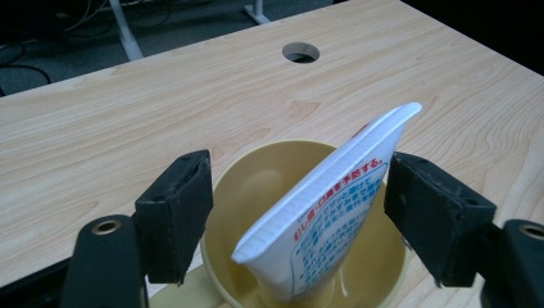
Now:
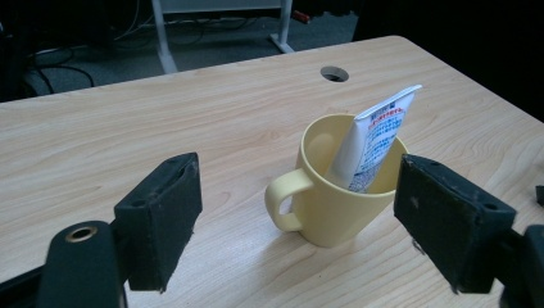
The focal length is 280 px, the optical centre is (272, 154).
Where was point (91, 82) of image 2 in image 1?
[48, 81]
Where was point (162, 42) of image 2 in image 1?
[122, 28]
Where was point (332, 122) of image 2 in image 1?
[272, 154]
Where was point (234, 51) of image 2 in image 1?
[205, 29]
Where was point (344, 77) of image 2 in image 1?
[314, 55]
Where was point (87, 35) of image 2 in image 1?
[33, 26]
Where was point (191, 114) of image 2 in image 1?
[101, 135]
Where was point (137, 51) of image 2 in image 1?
[98, 40]
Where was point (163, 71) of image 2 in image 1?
[128, 59]
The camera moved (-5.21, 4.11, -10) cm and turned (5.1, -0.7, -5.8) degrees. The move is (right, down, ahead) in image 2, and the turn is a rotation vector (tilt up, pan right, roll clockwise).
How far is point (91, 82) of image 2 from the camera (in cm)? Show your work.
Match in image 1: (48, 81)
Lens distortion: small
Without the rotation = (48, 81) rotated by (-5.1, 0.7, 5.8) degrees = (65, 86)
Parallax in x = 65 - 91 = -26 px
Pixels from centre = 65 - 272 = -207 px
Depth = (focal length × move right - pixels from centre × move ahead) / parallax = (280 × (-5.21) - (-207) × (-10)) / (-26) = (-1458.8 - 2070) / (-26) = -3528.8 / (-26) = 135.7 cm
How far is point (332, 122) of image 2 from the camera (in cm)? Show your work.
Match in image 1: (272, 154)
Lens distortion: small
Without the rotation = (272, 154) rotated by (-5.1, 0.7, 5.8) degrees = (274, 179)
Parallax in x = 274 - 332 = -58 px
Pixels from centre = 274 - 272 = 2 px
Depth = (focal length × move right - pixels from centre × move ahead) / parallax = (280 × (-5.21) - 2 × (-10)) / (-58) = (-1458.8 - (-20)) / (-58) = -1438.8 / (-58) = 24.8 cm
